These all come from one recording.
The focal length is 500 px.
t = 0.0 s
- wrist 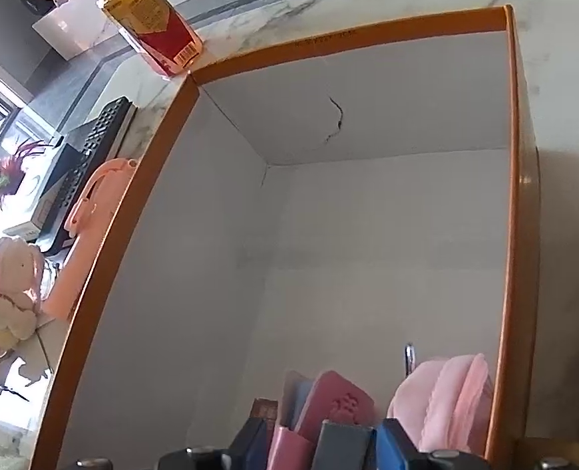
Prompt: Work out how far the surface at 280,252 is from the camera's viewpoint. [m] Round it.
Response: From the lens, the surface at 280,252 is about 0.35 metres away.

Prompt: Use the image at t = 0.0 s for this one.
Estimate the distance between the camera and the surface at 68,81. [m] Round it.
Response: The depth of the surface at 68,81 is 2.22 metres.

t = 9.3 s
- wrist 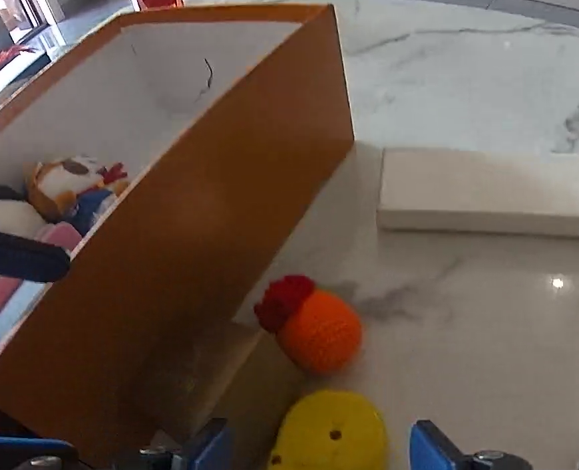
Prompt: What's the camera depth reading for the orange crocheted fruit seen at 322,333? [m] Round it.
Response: The orange crocheted fruit seen at 322,333 sits 0.24 metres from the camera.

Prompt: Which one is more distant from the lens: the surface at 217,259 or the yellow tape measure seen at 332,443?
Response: Looking at the surface at 217,259 and the yellow tape measure seen at 332,443, the one further back is the surface at 217,259.

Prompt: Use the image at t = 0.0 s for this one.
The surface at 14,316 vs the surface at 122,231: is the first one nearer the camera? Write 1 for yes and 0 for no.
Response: 0

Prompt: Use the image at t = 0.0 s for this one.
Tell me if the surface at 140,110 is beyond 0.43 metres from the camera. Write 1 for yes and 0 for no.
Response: 1

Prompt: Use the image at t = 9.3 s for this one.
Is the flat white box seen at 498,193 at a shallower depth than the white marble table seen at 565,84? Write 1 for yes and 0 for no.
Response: 1

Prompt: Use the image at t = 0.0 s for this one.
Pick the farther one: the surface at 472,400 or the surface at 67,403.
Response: Seen from the camera, of the surface at 472,400 and the surface at 67,403 the further one is the surface at 67,403.

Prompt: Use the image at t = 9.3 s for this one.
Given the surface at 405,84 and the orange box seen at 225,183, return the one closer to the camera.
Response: Depth-wise, of the surface at 405,84 and the orange box seen at 225,183, the nearer is the orange box seen at 225,183.

